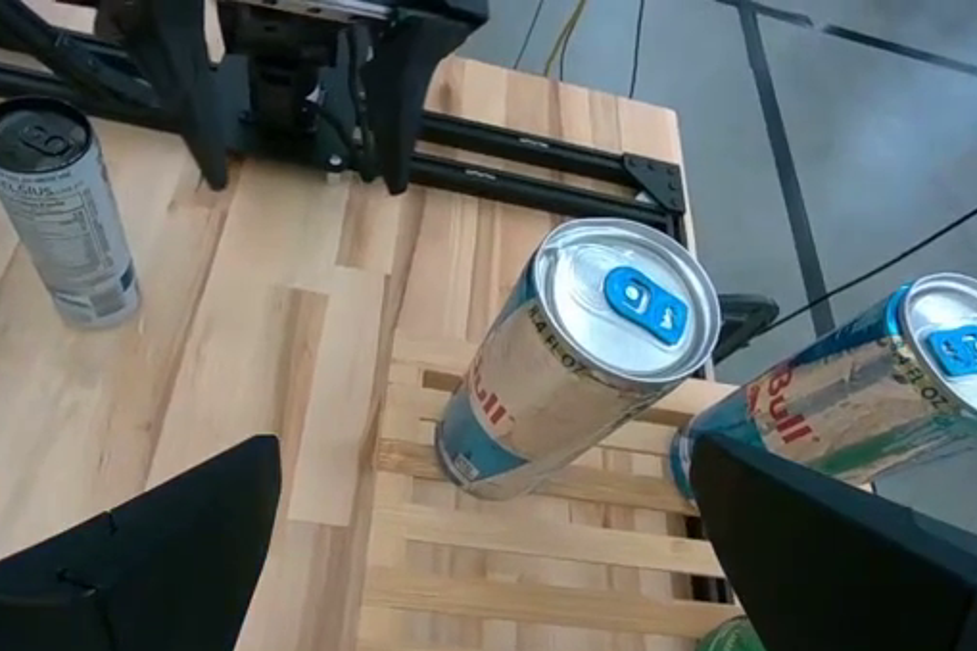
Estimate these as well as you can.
The left-right offset of the printed can at <906, 390> with respect to the end effector is 13.0 cm right.
The approach depth from the fingertips to the printed can at <906, 390> is about 7.4 cm.
